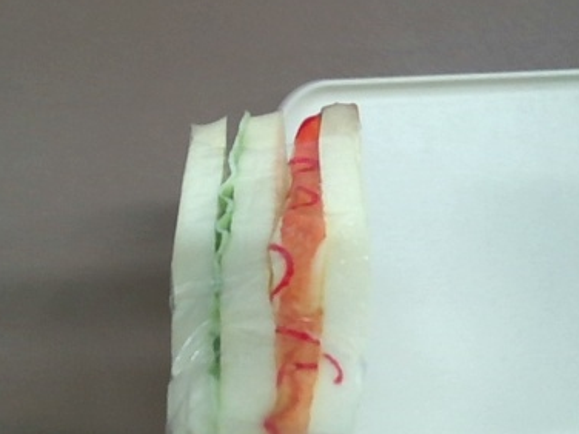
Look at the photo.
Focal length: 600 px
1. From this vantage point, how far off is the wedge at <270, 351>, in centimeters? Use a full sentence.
The z-distance from the camera to the wedge at <270, 351> is 13.3 centimeters.
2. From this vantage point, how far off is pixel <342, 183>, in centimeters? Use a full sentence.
The z-distance from the camera to pixel <342, 183> is 16.7 centimeters.
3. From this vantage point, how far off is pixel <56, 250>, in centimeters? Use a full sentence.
The z-distance from the camera to pixel <56, 250> is 37.1 centimeters.
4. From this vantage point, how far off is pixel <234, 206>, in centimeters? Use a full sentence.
The z-distance from the camera to pixel <234, 206> is 16.2 centimeters.
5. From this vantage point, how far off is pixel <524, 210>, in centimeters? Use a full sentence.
The z-distance from the camera to pixel <524, 210> is 35.8 centimeters.
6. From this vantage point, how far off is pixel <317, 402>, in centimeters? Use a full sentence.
The z-distance from the camera to pixel <317, 402> is 12.7 centimeters.
